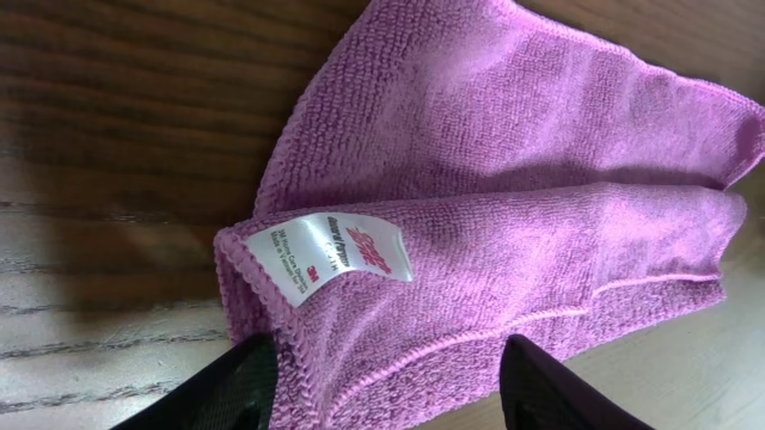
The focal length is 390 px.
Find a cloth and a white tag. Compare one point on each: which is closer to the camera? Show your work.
Cloth: at (487, 129), depth ≈ 13.2 cm
White tag: at (323, 245), depth ≈ 9.5 cm
Depths: 9.5 < 13.2
Answer: white tag
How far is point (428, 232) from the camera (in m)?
0.113
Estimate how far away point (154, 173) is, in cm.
9.0
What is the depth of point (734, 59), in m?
0.238
